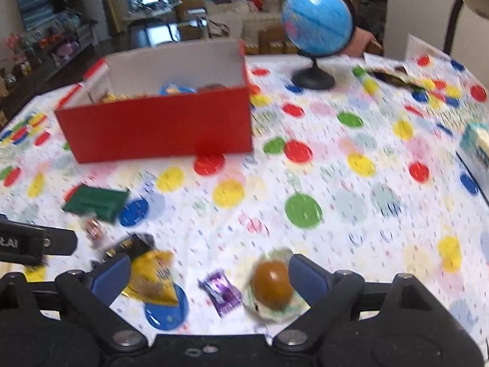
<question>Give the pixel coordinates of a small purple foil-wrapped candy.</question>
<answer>(221, 288)</answer>
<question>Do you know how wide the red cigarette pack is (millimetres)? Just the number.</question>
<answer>can't see any red cigarette pack</answer>
